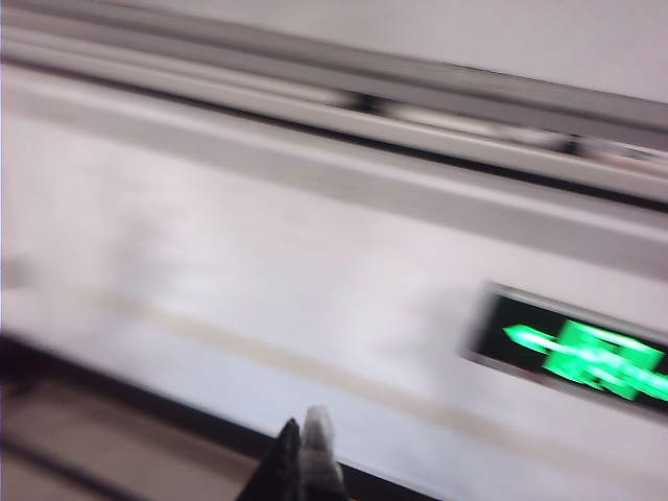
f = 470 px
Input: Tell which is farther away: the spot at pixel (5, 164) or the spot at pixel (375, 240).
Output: The spot at pixel (5, 164)
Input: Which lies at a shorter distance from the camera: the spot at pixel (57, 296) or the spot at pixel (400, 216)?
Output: The spot at pixel (400, 216)
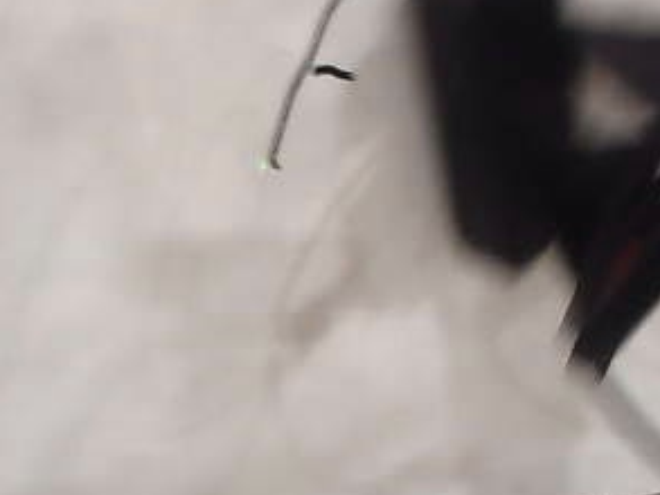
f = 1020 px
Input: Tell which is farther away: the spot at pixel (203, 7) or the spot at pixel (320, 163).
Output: The spot at pixel (320, 163)
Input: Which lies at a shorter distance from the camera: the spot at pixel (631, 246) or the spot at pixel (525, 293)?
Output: The spot at pixel (631, 246)
